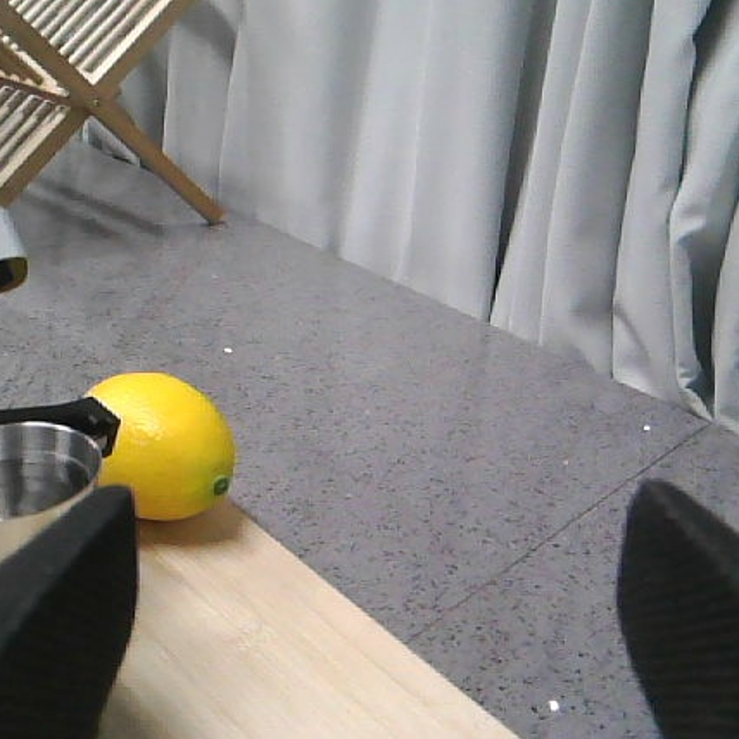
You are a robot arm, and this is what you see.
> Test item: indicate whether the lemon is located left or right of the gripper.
left
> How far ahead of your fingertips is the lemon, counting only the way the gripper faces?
9.1 in
